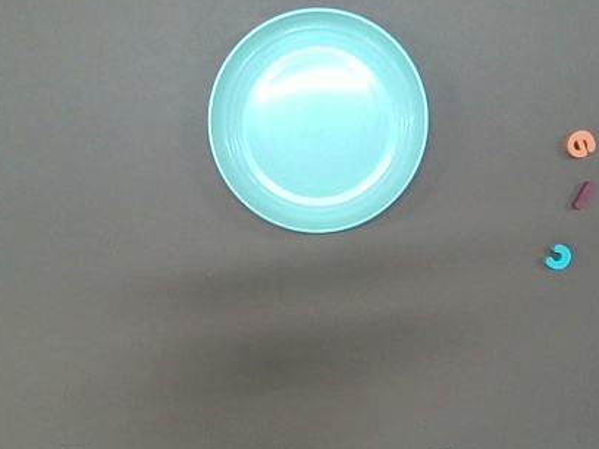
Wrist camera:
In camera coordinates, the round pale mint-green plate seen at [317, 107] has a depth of 0.53 meters.
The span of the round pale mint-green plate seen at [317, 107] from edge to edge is 0.20 meters.
